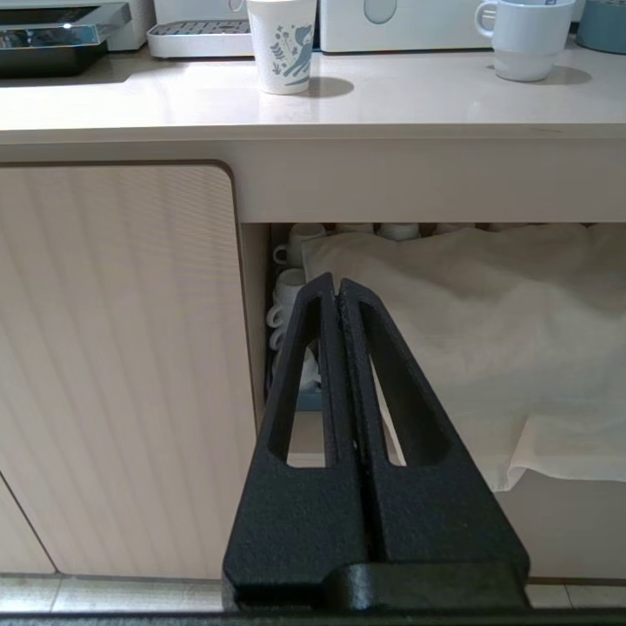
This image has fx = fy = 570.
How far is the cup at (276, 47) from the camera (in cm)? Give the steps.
Actual size: about 5.9 cm
Edges: (253, 47), (311, 47)
Size in the image = 311 - 253 = 58 px
Depth = focal length * actual size / size in the image = 570 * 5.9 / 58 = 58.0 cm
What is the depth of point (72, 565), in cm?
104.8
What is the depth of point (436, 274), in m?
0.845
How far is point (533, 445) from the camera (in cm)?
81.7
